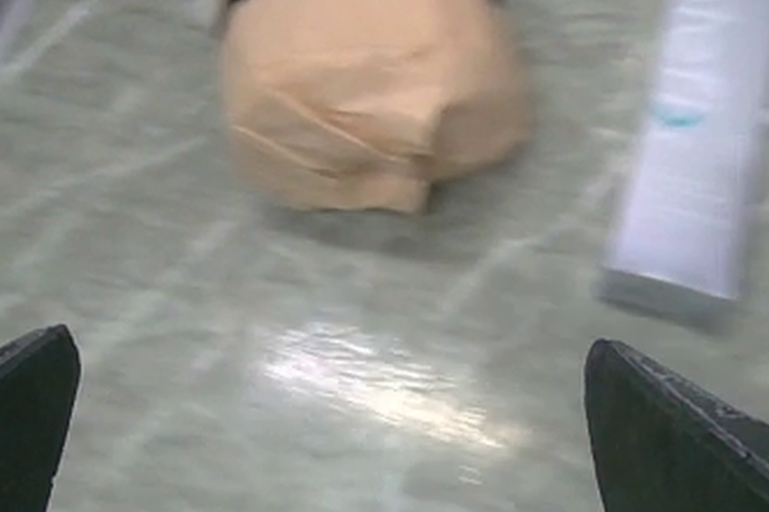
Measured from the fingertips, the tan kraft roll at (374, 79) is 14 centimetres away.
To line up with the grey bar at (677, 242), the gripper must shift right.
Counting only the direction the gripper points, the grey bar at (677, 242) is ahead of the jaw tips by 12 centimetres.
